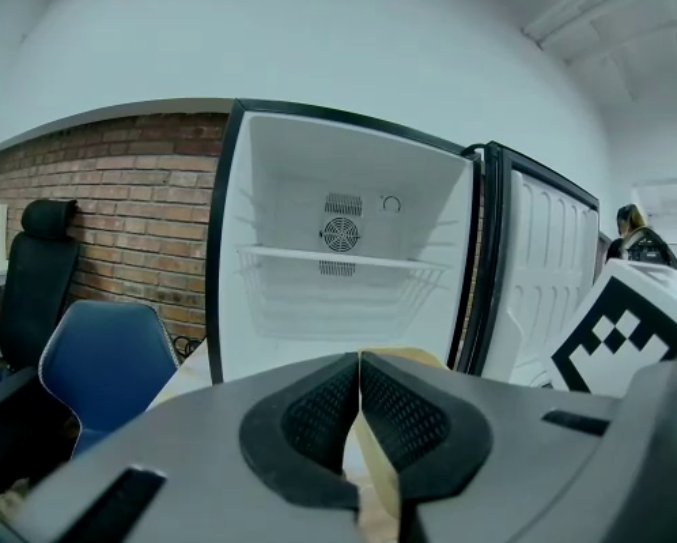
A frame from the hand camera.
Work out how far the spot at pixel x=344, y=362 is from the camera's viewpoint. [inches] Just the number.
4.0
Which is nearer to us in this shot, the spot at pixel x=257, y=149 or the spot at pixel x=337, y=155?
spot at pixel x=257, y=149
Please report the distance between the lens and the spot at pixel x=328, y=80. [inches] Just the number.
19.2
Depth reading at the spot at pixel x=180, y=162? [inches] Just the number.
22.8
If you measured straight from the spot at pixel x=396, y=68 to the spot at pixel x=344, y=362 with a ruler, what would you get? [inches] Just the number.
34.6
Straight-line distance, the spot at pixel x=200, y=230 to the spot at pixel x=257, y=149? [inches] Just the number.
19.2
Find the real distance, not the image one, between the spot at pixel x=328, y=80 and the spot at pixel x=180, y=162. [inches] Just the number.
22.9
